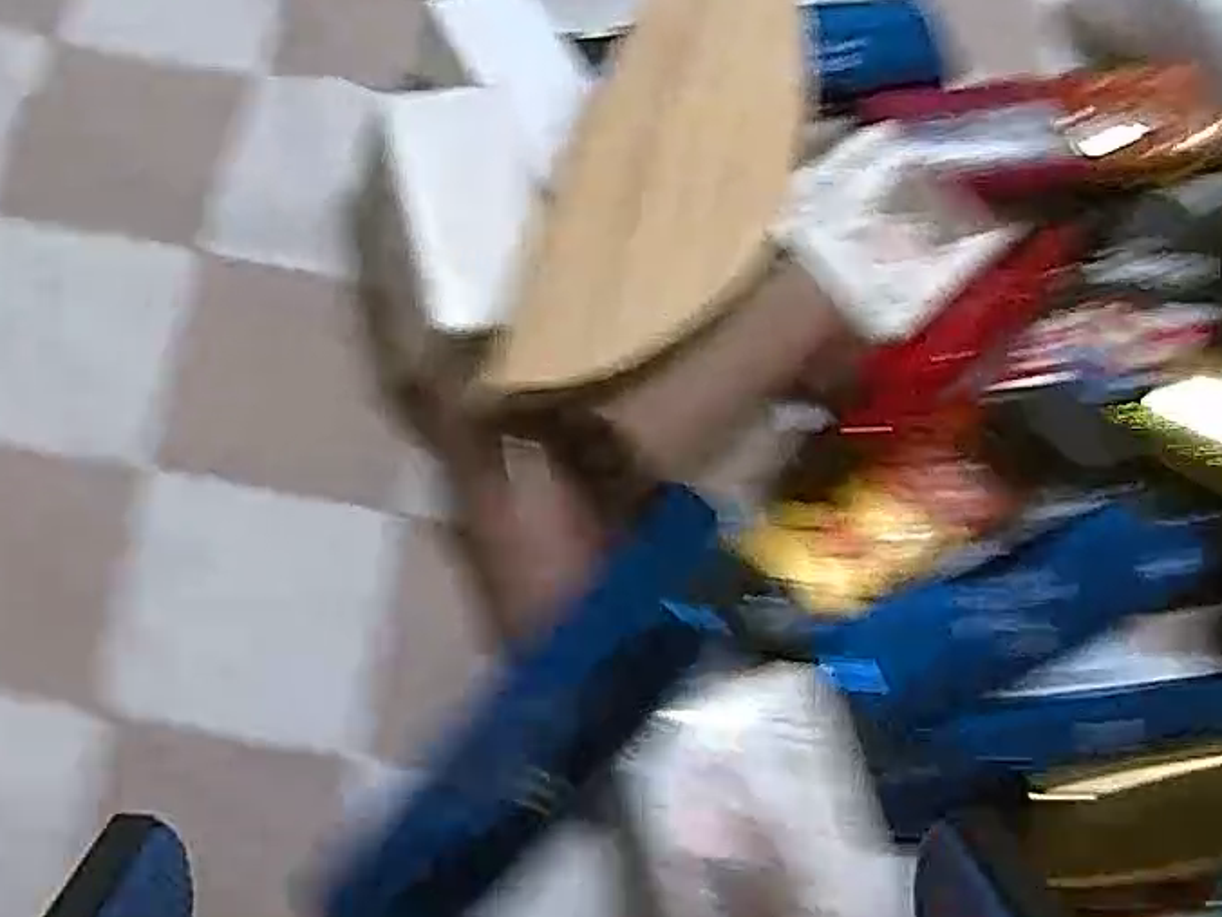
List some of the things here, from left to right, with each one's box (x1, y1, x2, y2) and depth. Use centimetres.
white box: [367, 87, 535, 367]; 15.2 cm
brown cardboard tube: [597, 260, 853, 479]; 15.3 cm
red candy wrapper: [839, 228, 1077, 440]; 16.1 cm

